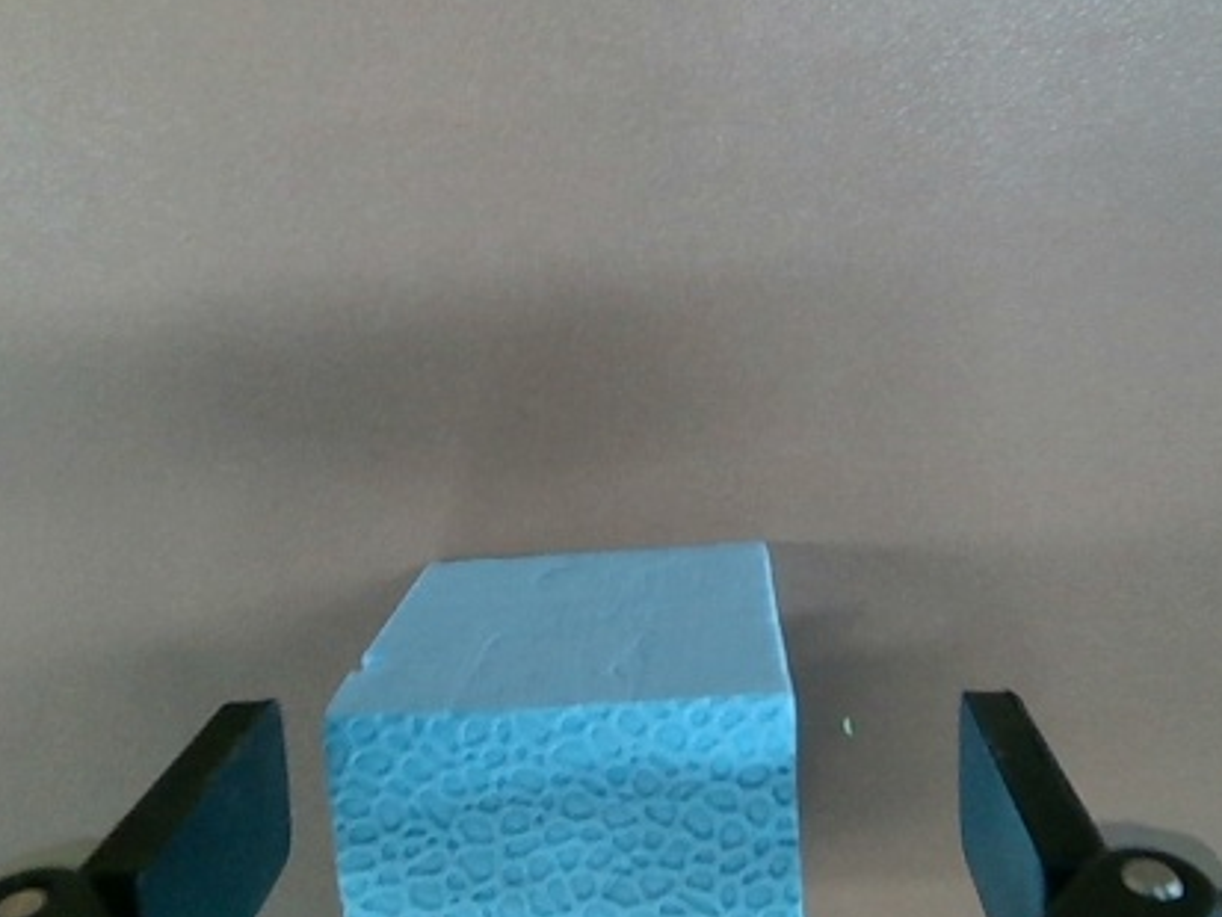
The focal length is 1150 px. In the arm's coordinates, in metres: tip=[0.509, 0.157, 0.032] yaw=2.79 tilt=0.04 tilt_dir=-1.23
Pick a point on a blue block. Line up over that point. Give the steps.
Blue block: at (566, 785)
Where the gripper would land: (624, 717)
Offset right in the picture ≈ -0.005 m
Offset up in the picture ≈ 0.003 m
Picture right, in the arm's axes = (cos(yaw), sin(yaw)) = (cos(2.79), sin(2.79)) = (-0.939, 0.344)
Picture up, in the arm's axes = (-sin(yaw), cos(yaw)) = (-0.344, -0.939)
Move = offset right × picture right + offset up × picture up = -0.005 × (-0.939, 0.344) + 0.003 × (-0.344, -0.939) = (0.004, -0.005) m
Target = tip + move = (0.509, 0.157) + (0.004, -0.005) = (0.513, 0.152) m
Distance to move = √(0.004² + (-0.005)²) = 0.006 m
Already lined up (within 0.02 m)? 0.006 < 0.02, so yes
